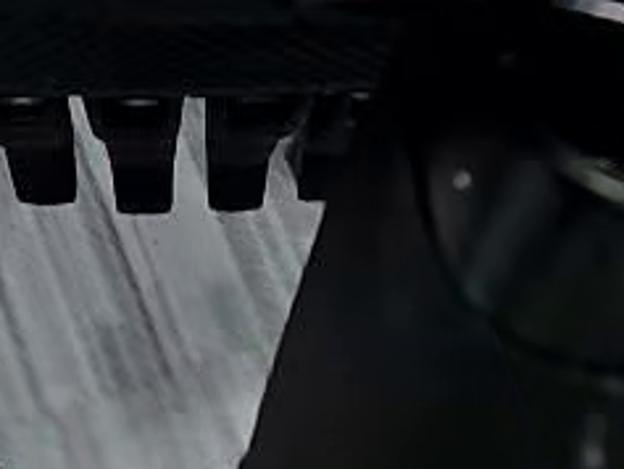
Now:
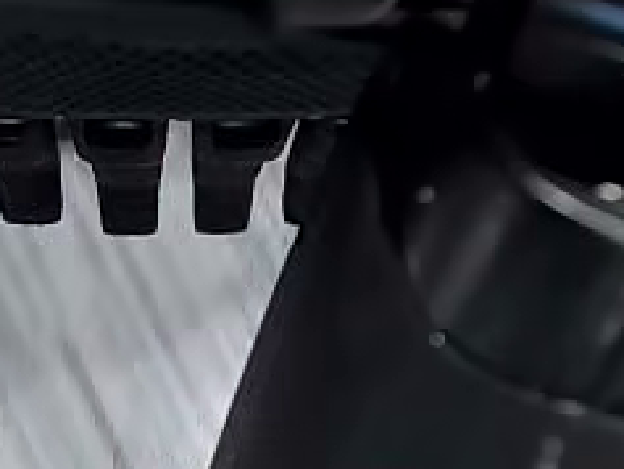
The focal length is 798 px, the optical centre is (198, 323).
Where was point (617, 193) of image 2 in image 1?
on the gripper
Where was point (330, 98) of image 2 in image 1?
on the gripper
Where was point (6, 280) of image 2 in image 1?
hidden
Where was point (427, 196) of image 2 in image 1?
on the gripper
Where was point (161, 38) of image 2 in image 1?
on the gripper
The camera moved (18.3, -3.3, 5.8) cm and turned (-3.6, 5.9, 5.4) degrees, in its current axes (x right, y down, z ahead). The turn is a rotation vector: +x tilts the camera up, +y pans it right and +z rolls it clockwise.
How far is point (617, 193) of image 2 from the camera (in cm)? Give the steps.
Same point in image 1: it moves with the camera, so can't triangulate
Depth ≈ 4.9 cm
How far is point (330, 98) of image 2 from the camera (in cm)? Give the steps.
Same point in image 1: it moves with the camera, so can't triangulate
Depth ≈ 7.9 cm
